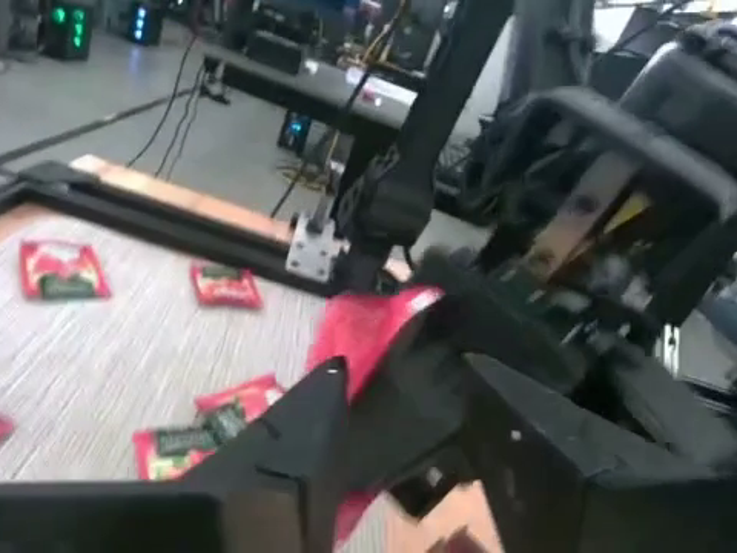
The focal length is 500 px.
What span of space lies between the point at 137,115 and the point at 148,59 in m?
1.935

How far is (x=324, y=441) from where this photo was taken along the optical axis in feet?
0.236

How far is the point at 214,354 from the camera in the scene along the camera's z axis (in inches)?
16.21

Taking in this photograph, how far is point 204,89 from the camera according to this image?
1045mm

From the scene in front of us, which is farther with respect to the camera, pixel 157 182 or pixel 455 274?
pixel 157 182

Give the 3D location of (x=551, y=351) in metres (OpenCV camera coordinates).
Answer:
(0.051, 0.021, 0.140)

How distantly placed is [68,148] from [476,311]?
3.071 metres

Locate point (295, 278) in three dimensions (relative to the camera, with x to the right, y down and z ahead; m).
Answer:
(-0.082, 0.003, 0.553)

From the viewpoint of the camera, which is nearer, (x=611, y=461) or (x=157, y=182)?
(x=611, y=461)

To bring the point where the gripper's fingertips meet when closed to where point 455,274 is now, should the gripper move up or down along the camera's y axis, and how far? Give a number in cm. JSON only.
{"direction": "up", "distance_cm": 2.1}

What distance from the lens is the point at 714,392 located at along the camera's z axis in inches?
27.28

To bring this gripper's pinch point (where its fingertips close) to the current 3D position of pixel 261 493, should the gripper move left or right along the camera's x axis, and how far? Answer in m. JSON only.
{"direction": "left", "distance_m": 0.017}

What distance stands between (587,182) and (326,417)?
4.05 inches

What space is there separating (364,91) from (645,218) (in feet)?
3.443

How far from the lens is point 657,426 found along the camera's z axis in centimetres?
16.9

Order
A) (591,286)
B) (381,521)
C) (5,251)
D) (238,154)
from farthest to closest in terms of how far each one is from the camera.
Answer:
1. (238,154)
2. (5,251)
3. (381,521)
4. (591,286)

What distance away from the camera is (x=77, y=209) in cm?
51.0

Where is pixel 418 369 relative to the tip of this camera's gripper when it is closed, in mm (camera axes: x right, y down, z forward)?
(7, 7, 34)

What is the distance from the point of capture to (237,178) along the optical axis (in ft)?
10.331

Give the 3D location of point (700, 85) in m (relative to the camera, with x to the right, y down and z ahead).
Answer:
(0.116, -0.067, 0.175)

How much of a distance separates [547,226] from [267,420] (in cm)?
10.8

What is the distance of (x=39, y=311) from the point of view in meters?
0.377

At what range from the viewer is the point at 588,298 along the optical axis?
0.502ft

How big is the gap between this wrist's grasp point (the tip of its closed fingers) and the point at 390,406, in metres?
0.028

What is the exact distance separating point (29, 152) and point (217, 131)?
156.8 cm

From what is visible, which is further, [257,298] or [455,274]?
[257,298]

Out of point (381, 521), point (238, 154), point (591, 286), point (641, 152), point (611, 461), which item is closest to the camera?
point (611, 461)
